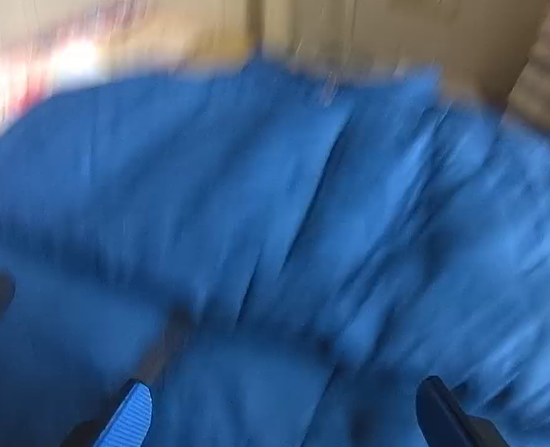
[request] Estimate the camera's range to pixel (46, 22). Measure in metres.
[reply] 1.120 m
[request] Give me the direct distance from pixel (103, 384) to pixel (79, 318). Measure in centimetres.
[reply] 2.9 cm
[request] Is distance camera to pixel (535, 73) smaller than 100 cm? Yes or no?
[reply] Yes
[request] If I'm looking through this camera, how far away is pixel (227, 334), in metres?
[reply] 0.114 m
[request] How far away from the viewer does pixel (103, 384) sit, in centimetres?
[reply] 10.1 cm
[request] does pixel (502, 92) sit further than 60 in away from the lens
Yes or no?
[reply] No
